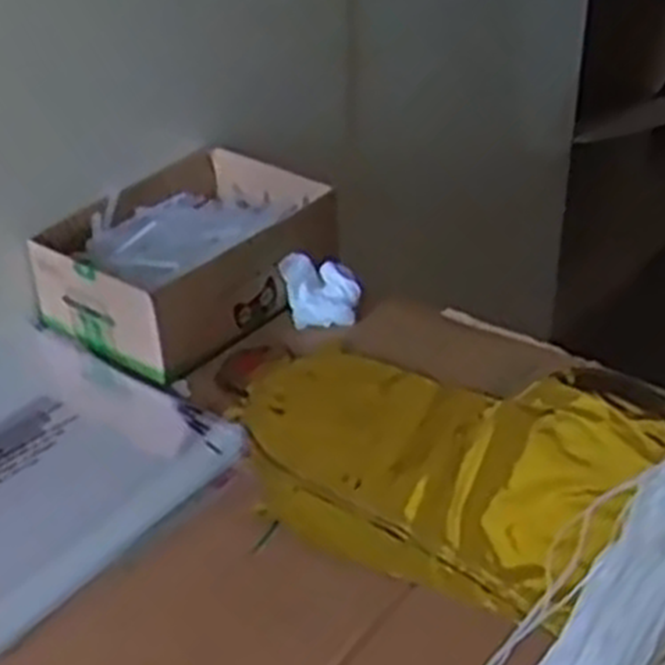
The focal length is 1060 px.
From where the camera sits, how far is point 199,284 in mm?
695

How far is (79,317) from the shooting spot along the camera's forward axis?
71.5cm

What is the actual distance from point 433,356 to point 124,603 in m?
0.284

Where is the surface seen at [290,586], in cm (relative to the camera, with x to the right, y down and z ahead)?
(-2.2, 13.1, 55.0)

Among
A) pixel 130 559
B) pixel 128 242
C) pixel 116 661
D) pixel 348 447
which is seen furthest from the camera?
pixel 128 242

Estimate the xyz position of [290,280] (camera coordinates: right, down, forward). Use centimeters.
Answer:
(-3.0, -3.7, 74.9)

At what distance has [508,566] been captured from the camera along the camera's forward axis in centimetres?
56.4

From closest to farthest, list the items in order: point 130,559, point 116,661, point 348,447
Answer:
point 116,661, point 130,559, point 348,447

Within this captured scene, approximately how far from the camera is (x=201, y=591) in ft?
1.773

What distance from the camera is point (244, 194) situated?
32.36 inches

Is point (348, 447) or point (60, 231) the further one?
point (60, 231)

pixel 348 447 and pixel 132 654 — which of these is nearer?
pixel 132 654

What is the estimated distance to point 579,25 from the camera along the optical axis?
4.626ft

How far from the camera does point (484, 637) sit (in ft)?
1.722

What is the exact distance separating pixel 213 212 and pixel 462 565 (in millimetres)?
364

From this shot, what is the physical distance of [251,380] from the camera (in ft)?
2.268

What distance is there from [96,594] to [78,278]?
224 mm

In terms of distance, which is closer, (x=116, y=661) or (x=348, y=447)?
(x=116, y=661)

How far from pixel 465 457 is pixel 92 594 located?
0.698 feet

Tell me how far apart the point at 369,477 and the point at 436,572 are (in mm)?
79

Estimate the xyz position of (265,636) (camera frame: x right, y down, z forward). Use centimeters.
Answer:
(-3.3, 14.8, 52.3)

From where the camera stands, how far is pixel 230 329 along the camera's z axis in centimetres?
71.2

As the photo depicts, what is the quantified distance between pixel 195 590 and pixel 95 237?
0.992 feet
